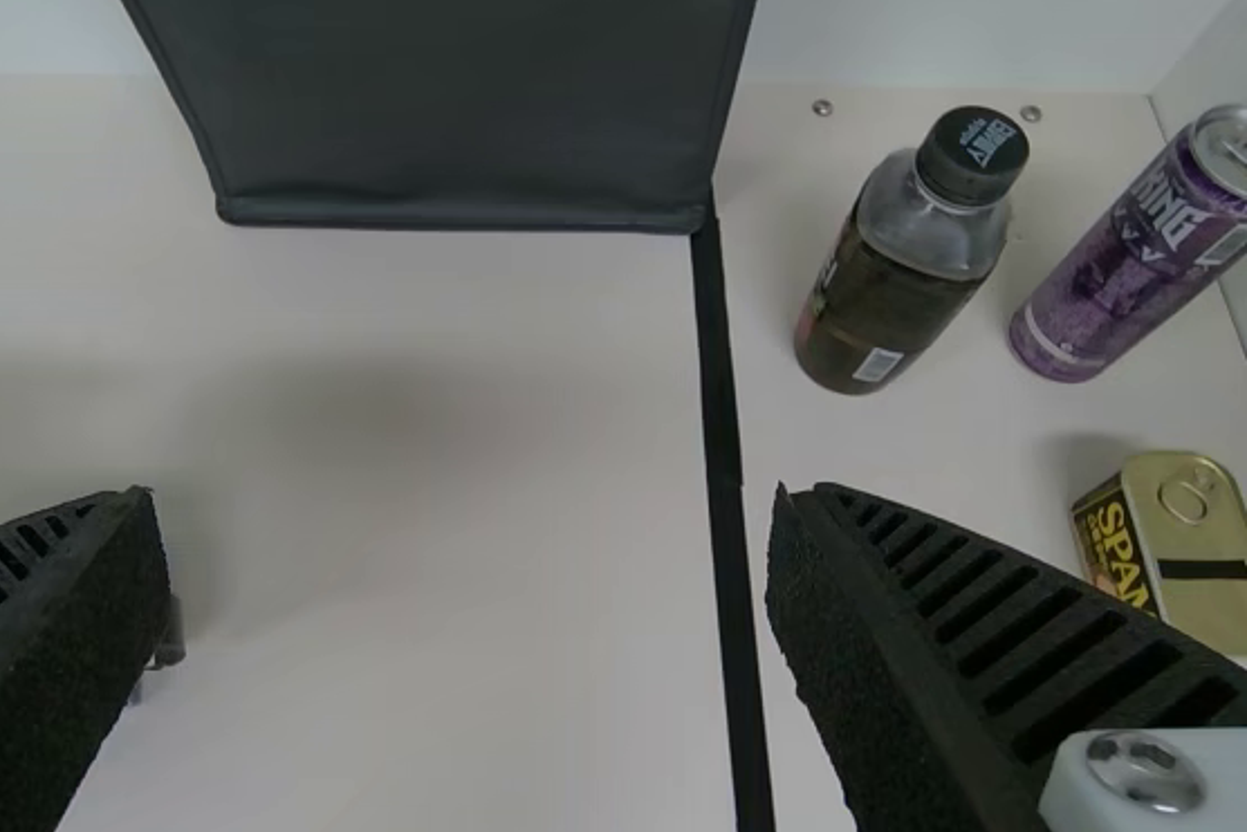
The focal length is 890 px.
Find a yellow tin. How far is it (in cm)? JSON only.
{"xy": [1180, 534], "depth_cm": 41.6}
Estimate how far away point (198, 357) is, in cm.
50.2
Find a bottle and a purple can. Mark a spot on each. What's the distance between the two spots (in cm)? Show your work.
Bottle: at (904, 265), depth ≈ 39.4 cm
Purple can: at (1147, 243), depth ≈ 40.6 cm
Difference in the image plane ≈ 12.0 cm
Depth difference = 40.6 − 39.4 = 1.2 cm
Distance = √(difference in the image plane² + depth difference²) = √(12.0² + 1.2²) = 12.1 cm
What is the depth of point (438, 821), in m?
0.400
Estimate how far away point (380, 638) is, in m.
0.436
